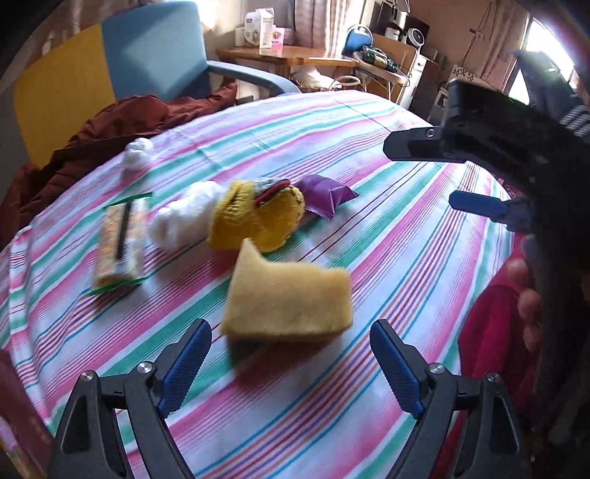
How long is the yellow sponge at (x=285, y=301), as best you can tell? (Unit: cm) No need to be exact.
Roughly 7 cm at its longest.
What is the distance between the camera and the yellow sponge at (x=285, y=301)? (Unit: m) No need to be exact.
It's roughly 0.12 m from the lens.
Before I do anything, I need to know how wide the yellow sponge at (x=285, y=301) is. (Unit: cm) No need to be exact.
4 cm
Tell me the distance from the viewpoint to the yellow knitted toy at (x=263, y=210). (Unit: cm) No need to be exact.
Its depth is about 16 cm.
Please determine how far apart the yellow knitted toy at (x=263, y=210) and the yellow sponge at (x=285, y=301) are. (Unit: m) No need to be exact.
Best guess: 0.07 m.
